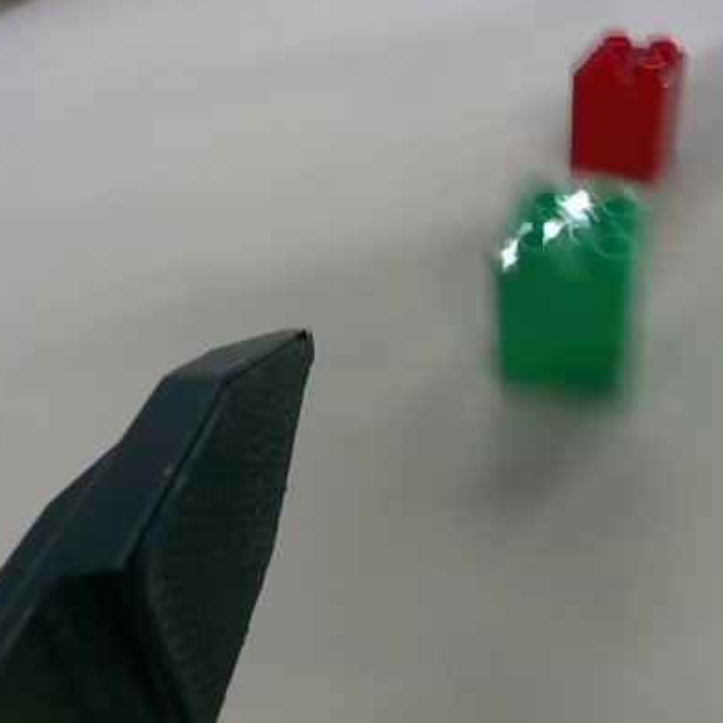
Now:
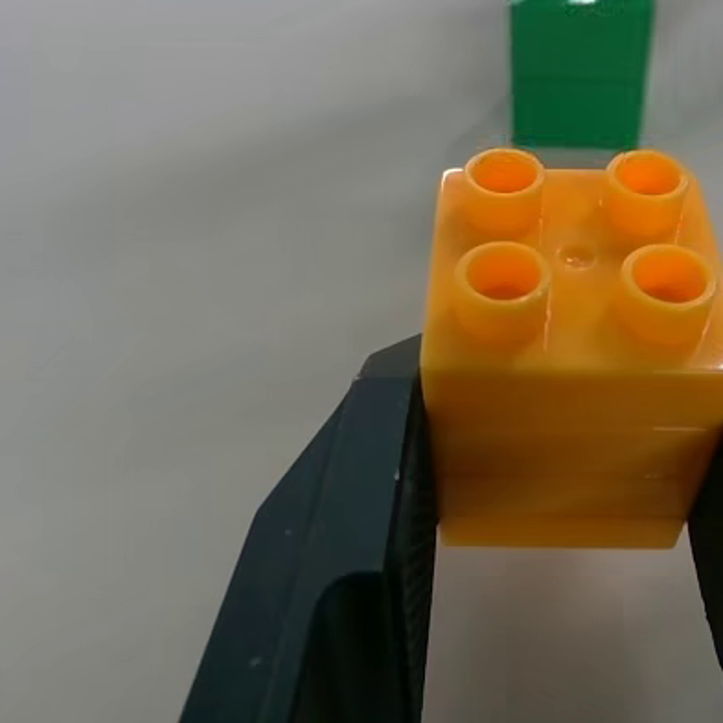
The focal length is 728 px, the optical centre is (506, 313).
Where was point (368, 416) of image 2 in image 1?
on the gripper
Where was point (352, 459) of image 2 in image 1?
on the gripper
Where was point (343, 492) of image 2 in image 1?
on the gripper
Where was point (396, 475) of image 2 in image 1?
on the gripper
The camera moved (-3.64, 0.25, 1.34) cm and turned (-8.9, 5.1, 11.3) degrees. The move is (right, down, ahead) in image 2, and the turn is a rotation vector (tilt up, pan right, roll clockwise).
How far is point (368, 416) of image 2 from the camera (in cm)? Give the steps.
Same point in image 1: it moves with the camera, so can't triangulate
Estimated depth ≈ 7.1 cm
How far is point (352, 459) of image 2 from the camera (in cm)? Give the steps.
Same point in image 1: it moves with the camera, so can't triangulate
Estimated depth ≈ 6.6 cm
